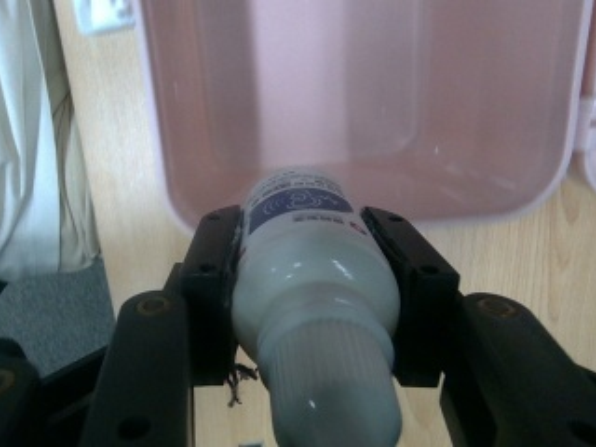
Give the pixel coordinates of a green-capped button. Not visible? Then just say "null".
null

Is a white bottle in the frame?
Yes

